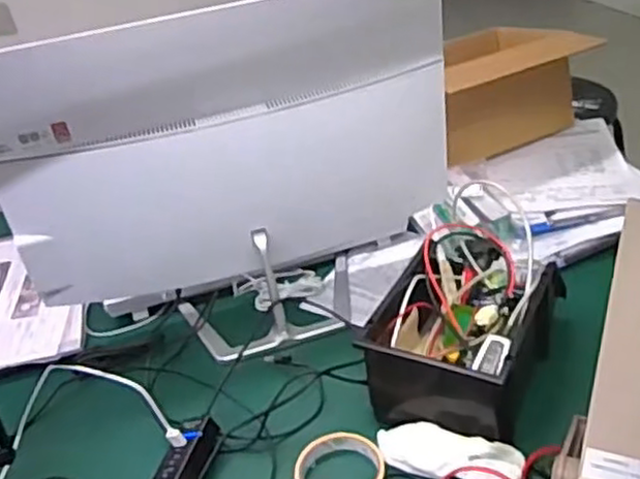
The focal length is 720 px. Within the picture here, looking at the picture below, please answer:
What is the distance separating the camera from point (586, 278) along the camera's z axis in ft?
3.183

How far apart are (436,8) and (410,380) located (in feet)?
1.449

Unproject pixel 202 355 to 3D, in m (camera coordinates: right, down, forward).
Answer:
(-0.150, 0.148, 0.934)

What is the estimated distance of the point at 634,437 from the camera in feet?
1.965

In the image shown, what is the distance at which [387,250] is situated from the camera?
1.074 meters

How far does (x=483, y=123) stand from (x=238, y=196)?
44.2 cm

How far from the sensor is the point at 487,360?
2.422 ft

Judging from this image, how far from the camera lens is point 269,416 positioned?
78.5 cm

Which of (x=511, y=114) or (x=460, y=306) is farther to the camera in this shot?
(x=511, y=114)

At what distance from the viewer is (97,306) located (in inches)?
40.84

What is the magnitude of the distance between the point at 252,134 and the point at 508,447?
18.17 inches

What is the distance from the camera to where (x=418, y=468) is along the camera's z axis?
71.6 centimetres

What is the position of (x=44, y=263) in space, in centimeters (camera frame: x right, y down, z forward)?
(-32.7, 2.8, 87.4)

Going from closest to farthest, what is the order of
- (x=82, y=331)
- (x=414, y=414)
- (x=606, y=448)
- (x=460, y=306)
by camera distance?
(x=606, y=448), (x=414, y=414), (x=460, y=306), (x=82, y=331)

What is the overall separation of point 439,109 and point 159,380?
49.1 cm

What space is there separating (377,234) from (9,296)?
54.6 centimetres

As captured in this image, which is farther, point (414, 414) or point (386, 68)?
point (386, 68)

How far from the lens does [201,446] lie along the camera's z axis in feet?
2.520

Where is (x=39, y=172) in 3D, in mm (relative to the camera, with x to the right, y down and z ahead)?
(-313, -75, 816)

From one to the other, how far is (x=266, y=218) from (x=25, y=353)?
365 millimetres

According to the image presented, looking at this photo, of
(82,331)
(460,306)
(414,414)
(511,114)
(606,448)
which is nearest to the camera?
(606,448)

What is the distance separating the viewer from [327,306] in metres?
0.977

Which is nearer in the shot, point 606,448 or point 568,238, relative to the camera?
point 606,448
